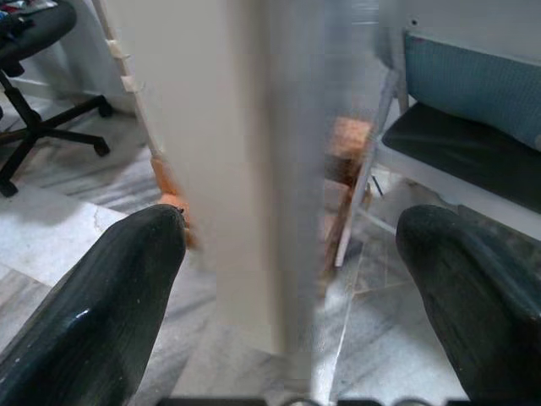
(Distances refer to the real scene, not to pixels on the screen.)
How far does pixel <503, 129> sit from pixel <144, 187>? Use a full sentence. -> As the crow flies, pixel <144, 187> to pixel <503, 129> is 1.039 meters.
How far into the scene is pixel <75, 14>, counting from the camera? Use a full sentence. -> Pixel <75, 14> lies at roughly 1.192 meters from the camera.
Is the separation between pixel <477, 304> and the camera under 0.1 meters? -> Yes
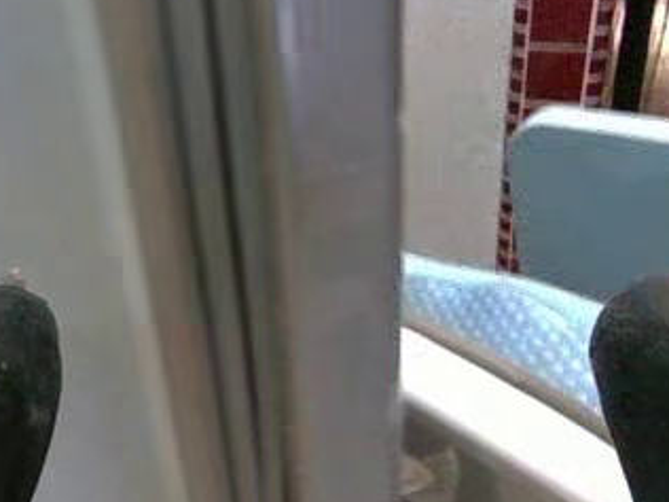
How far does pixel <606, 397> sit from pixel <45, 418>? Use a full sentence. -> As the crow flies, pixel <45, 418> to pixel <606, 397> is 0.062 meters.
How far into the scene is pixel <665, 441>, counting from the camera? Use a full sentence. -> Pixel <665, 441> lies at roughly 0.087 meters from the camera.
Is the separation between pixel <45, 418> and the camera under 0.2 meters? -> Yes
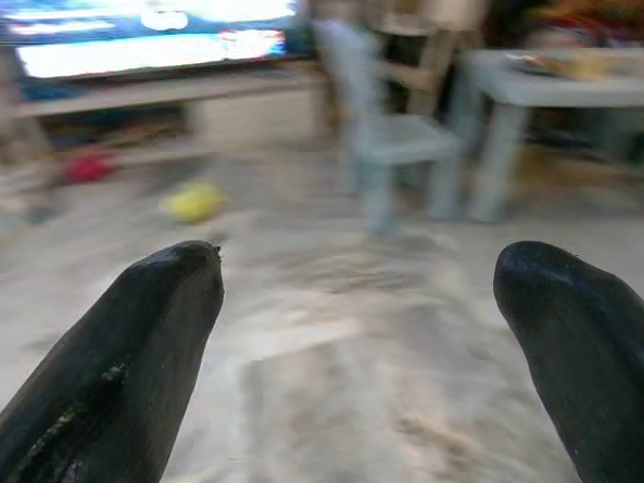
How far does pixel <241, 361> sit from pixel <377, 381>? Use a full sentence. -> As the crow flies, pixel <377, 381> to pixel <241, 361> is 0.324 meters.
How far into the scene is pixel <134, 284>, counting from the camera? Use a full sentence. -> Pixel <134, 284> lies at roughly 0.075 meters from the camera.
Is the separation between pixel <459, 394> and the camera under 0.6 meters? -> No
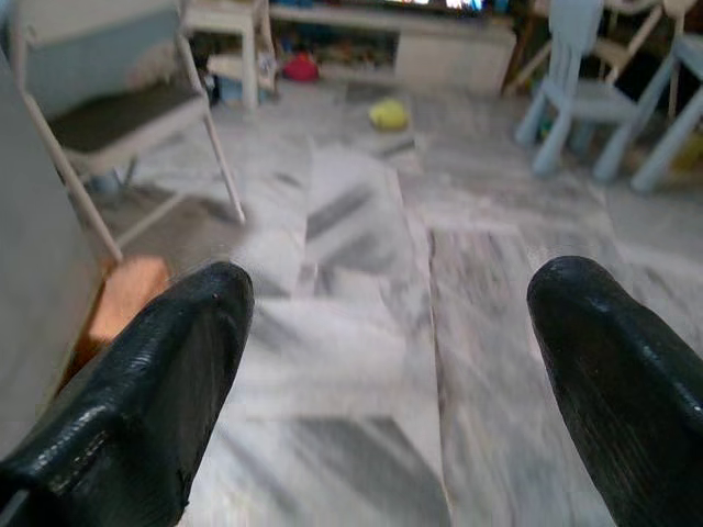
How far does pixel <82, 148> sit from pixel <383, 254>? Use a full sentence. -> As the crow flies, pixel <383, 254> to pixel <82, 148> is 0.763 meters.
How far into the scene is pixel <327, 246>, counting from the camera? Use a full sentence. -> Pixel <327, 246> lies at roughly 1.278 meters from the camera.
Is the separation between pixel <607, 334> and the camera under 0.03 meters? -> No
